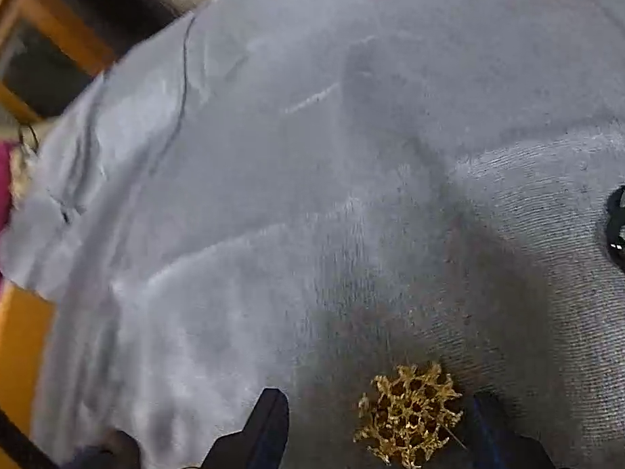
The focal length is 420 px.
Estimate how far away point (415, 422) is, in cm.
12.9
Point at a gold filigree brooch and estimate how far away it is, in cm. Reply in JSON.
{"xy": [410, 413], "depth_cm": 13.1}
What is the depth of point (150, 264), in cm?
28.6
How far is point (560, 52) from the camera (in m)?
0.183
